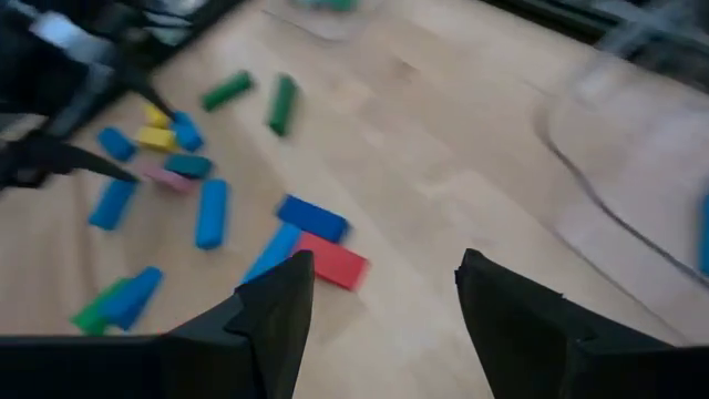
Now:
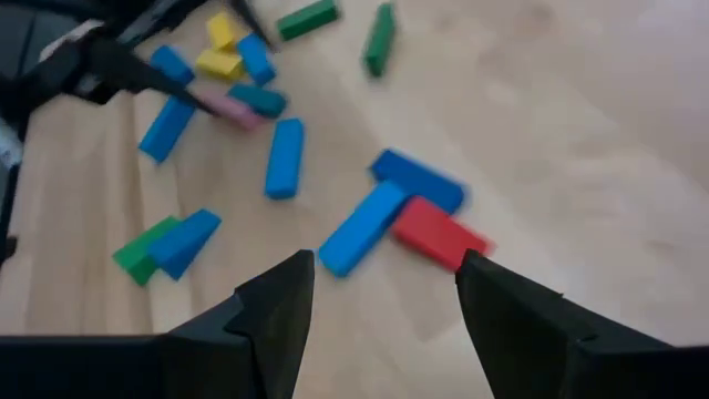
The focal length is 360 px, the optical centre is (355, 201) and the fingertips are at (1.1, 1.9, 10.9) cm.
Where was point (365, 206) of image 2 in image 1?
[273, 244]
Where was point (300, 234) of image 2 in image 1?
[227, 275]
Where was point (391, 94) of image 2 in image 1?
[295, 148]
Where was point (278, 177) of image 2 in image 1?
[206, 230]
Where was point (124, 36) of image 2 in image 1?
[55, 129]
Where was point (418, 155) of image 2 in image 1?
[315, 196]
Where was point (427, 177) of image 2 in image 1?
[318, 215]
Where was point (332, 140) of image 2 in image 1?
[251, 192]
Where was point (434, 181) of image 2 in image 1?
[324, 217]
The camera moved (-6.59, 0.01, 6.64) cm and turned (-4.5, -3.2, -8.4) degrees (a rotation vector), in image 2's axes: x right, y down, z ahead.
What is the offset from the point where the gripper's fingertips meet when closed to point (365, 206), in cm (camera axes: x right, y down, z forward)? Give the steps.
Match in image 1: (273, 244)
Lens distortion: small
With the camera's turn undone = (273, 244) rotated by (4.5, 3.2, 8.4) degrees = (291, 205)
Disparity in x = 291 - 365 = -74 px
Pixels from centre = 291 - 355 = -64 px
Depth = (focal length * move right - pixels from centre * move ahead) / disparity = (360 * (-6.59) - (-64) * 6.64) / (-74) = (-2372.4 - (-424.96)) / (-74) = -1947.44 / (-74) = 26.3 cm
Right of the camera = (x - centre x) * depth / focal length = (365 - 355) * 26.3 / 360 = 0.7 cm
Down from the camera = (y - centre y) * depth / focal length = (206 - 201) * 26.3 / 360 = 0.4 cm
From the fingertips = (right, down, depth) - fingertips = (0.7, 0.4, 26.3) - (1.1, 1.9, 10.9) = (-0.4, -1.5, 15.4) cm
Between the fingers? no
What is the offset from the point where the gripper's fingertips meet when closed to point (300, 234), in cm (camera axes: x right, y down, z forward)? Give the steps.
Match in image 1: (227, 275)
Lens distortion: small
With the camera's turn undone = (227, 275) rotated by (4.5, 3.2, 8.4) degrees = (243, 228)
Disparity in x = 243 - 300 = -57 px
Pixels from centre = 243 - 355 = -112 px
Depth = (focal length * move right - pixels from centre * move ahead) / disparity = (360 * (-6.59) - (-112) * 6.64) / (-57) = (-2372.4 - (-743.68)) / (-57) = -1628.72 / (-57) = 28.6 cm
Right of the camera = (x - centre x) * depth / focal length = (300 - 355) * 28.6 / 360 = -4.4 cm
Down from the camera = (y - centre y) * depth / focal length = (234 - 201) * 28.6 / 360 = 2.6 cm
From the fingertips = (right, down, depth) - fingertips = (-4.4, 2.6, 28.6) - (1.1, 1.9, 10.9) = (-5.5, 0.7, 17.7) cm
Between the fingers? no
